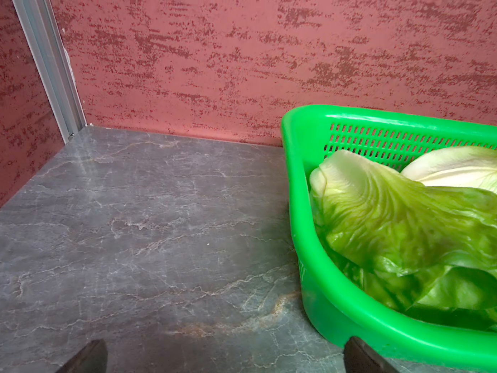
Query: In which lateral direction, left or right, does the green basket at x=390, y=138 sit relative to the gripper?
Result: My answer: right.
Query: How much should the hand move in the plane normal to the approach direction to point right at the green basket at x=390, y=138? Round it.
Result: It's 20 cm to the right and 3 cm up.
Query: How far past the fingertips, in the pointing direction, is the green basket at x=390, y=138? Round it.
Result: It's 24 cm.
